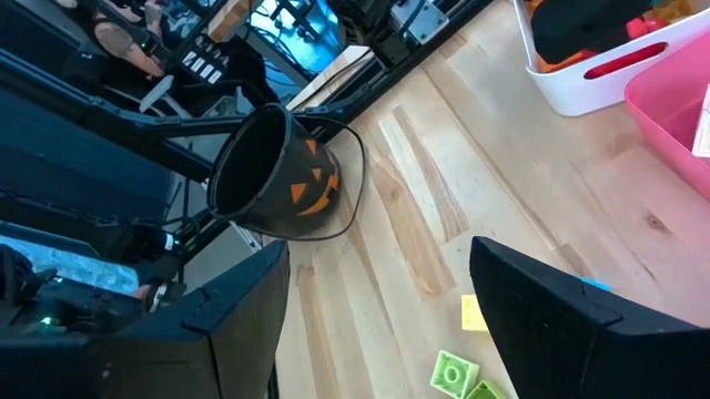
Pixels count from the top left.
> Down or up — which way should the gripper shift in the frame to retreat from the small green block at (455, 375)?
up
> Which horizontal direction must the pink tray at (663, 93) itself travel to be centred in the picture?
left
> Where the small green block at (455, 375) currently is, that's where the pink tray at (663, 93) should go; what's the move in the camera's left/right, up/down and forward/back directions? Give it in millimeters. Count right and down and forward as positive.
-164, 245, 28
